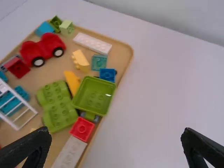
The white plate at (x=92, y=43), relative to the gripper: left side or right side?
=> Left
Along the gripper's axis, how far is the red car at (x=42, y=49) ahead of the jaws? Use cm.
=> 25.0 cm
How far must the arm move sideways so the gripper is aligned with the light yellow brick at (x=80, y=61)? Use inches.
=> Left 2.9 in
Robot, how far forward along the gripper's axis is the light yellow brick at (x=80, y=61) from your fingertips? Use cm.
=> 21.5 cm
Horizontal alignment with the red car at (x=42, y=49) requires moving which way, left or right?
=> Left
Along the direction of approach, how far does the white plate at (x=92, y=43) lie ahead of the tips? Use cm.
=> 28.7 cm
